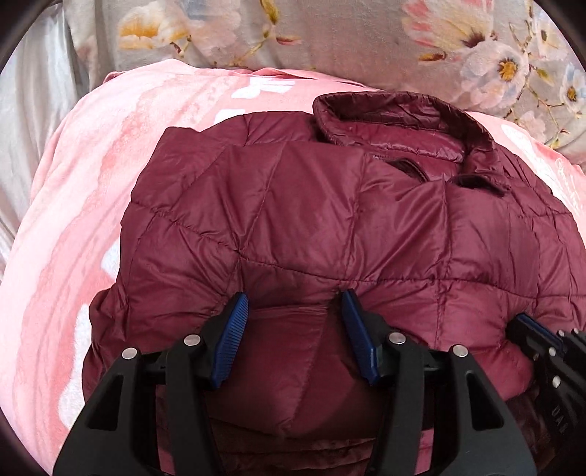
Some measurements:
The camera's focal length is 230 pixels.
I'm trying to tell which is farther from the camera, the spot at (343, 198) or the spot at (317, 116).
the spot at (317, 116)
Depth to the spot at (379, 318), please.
approximately 90 millimeters
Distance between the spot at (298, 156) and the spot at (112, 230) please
approximately 183 millimeters
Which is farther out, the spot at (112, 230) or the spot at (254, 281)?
the spot at (112, 230)
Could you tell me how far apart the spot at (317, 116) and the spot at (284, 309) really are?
approximately 180 millimeters
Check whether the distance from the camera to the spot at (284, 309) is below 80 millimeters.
no
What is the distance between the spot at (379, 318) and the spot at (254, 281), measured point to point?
approximately 68 millimeters
